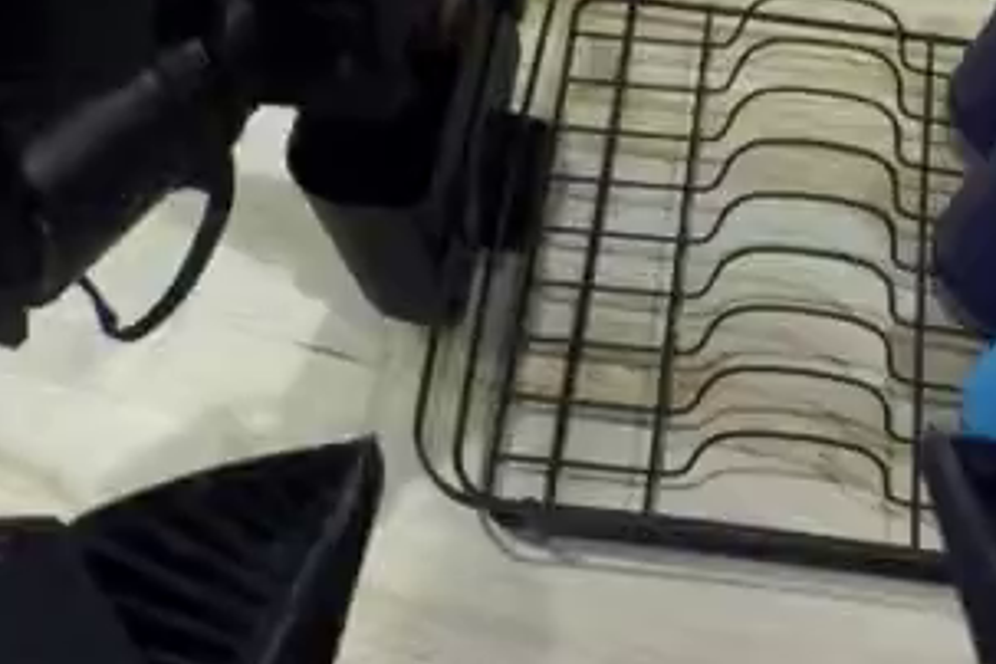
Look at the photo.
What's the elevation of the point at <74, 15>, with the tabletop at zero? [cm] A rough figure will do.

Around 30 centimetres.

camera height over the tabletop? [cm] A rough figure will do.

Around 48 centimetres.

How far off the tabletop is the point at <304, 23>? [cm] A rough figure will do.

Around 22 centimetres.

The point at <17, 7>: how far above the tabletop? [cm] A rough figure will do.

Around 30 centimetres.

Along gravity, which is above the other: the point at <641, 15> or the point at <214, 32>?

The point at <214, 32>.

